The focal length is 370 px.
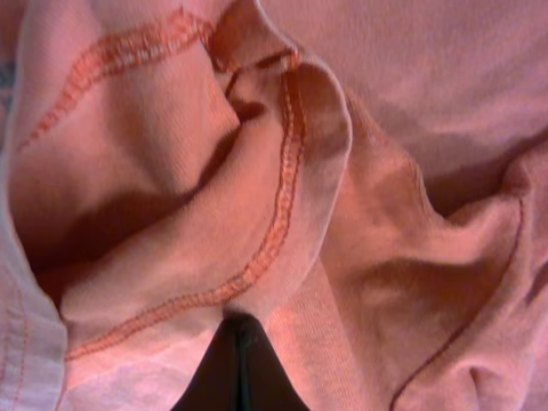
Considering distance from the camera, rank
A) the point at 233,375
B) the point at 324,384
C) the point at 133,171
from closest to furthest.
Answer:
the point at 233,375, the point at 133,171, the point at 324,384

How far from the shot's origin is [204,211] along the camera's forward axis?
100 mm

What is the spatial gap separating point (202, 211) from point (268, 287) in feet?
0.098

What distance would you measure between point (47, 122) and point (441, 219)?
11.4 cm

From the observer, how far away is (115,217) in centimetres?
10.6

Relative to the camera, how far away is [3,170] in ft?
0.317

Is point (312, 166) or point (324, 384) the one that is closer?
point (312, 166)

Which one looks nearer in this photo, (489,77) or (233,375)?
(233,375)

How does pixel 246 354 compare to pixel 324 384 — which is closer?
pixel 246 354

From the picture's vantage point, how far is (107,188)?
10.4cm

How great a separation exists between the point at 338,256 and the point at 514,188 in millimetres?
54

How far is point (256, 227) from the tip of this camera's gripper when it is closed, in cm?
3.0

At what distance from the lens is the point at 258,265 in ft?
0.352

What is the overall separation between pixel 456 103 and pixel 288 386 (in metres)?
0.087

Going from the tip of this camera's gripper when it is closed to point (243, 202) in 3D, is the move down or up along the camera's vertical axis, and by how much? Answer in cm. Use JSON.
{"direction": "up", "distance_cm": 3.5}

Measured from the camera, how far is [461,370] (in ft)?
0.418

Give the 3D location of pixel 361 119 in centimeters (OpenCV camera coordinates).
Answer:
(2.4, -2.4, 10.4)

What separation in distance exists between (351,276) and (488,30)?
7.8 cm

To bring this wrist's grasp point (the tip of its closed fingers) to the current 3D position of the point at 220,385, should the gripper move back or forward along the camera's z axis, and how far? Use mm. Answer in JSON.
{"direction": "back", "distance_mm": 33}

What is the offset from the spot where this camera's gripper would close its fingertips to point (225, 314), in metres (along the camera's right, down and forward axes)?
(-0.006, -0.001, 0.015)

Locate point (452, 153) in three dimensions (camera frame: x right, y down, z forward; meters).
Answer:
(0.051, -0.015, 0.111)

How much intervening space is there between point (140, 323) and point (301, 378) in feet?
0.189

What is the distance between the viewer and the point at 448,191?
4.54 inches

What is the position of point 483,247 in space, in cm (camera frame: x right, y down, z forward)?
(6.4, 1.3, 11.8)

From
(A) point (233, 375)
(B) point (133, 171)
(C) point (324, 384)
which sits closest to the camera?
(A) point (233, 375)

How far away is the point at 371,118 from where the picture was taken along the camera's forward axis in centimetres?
10.5

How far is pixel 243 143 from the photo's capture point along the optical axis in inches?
3.92
